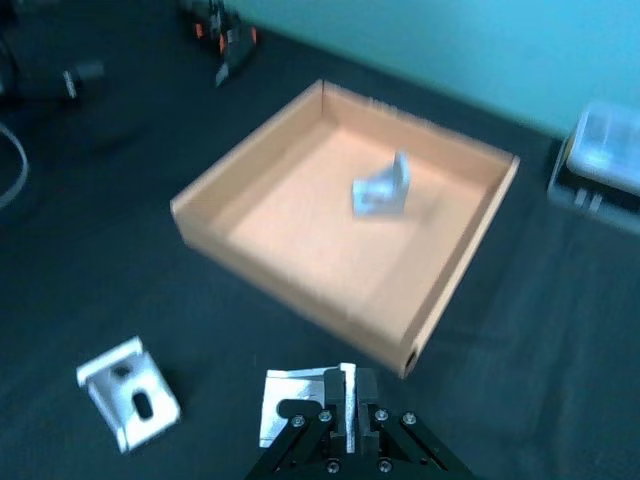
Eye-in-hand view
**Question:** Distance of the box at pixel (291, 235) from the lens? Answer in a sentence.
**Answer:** The camera is separated from the box at pixel (291, 235) by 0.324 m.

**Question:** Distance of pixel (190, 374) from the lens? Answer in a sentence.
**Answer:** Pixel (190, 374) has a depth from the camera of 0.254 m.

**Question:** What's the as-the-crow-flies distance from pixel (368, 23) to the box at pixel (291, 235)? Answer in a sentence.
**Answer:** As the crow flies, pixel (368, 23) to the box at pixel (291, 235) is 0.605 m.

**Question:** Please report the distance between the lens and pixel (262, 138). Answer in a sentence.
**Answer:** Pixel (262, 138) is at a depth of 0.344 m.

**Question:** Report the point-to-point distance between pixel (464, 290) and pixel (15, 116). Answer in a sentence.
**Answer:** Pixel (15, 116) lies at a distance from pixel (464, 290) of about 0.469 m.

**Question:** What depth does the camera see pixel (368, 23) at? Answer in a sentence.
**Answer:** Pixel (368, 23) has a depth from the camera of 0.750 m.

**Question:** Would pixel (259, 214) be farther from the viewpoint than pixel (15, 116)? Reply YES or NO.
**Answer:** NO

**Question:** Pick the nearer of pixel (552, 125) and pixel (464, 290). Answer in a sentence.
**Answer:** Looking at pixel (552, 125) and pixel (464, 290), the camera sits closer to pixel (464, 290).

